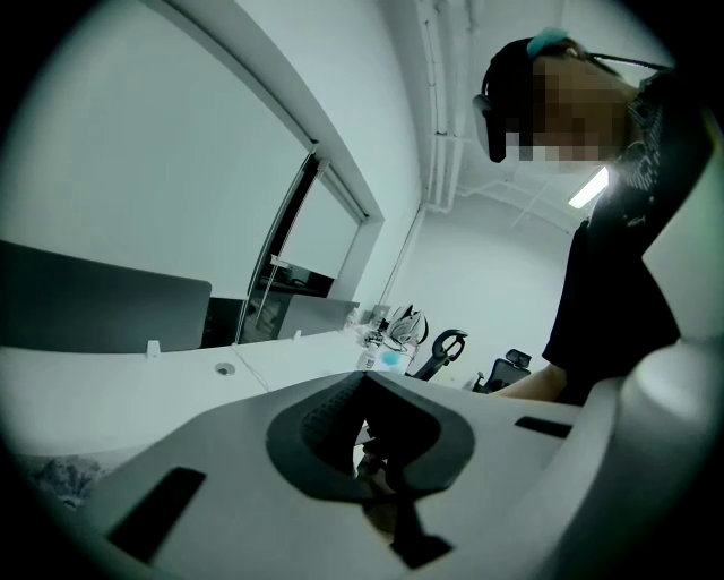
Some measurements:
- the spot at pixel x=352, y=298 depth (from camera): 5 feet
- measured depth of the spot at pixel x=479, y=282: 7 feet
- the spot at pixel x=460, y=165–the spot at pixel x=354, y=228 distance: 7 feet
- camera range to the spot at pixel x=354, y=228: 5 feet
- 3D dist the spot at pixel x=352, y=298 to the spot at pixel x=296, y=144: 4 feet
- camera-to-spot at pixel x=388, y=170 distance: 4 feet
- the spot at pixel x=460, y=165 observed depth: 7 feet
